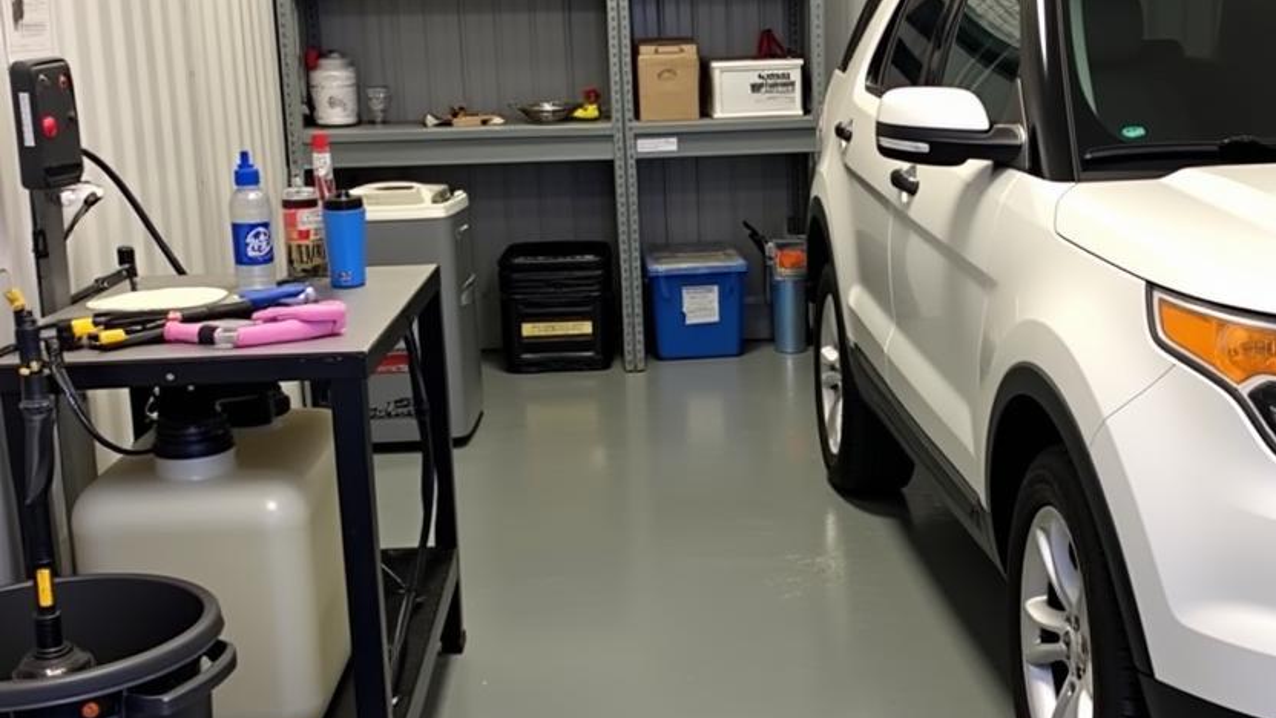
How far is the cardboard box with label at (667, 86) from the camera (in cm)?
678.5
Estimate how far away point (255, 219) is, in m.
3.059
